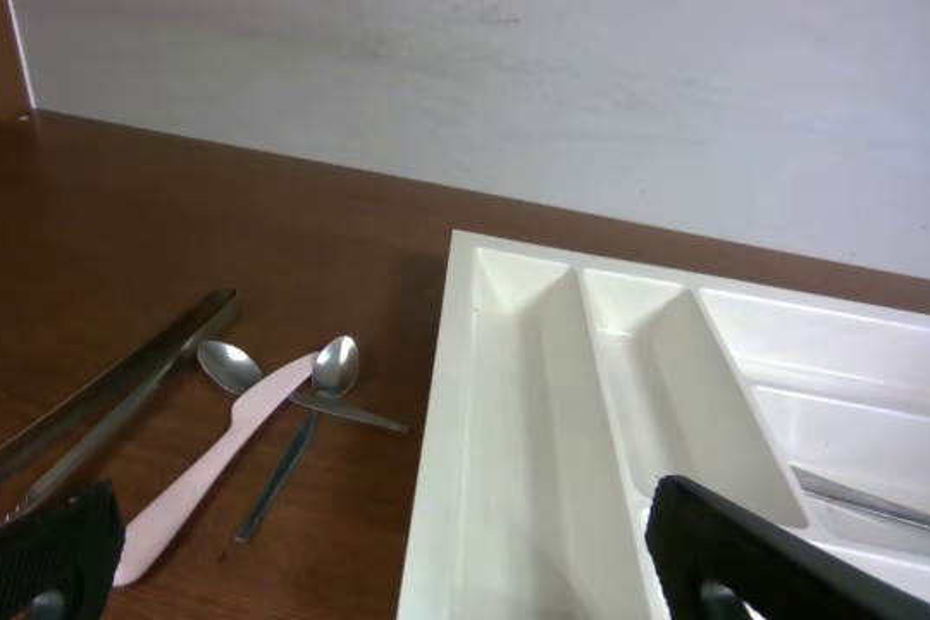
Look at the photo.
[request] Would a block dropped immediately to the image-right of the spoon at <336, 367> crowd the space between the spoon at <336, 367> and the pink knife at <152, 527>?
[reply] no
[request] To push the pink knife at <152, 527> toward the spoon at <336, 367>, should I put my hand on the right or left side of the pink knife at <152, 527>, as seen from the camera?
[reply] left
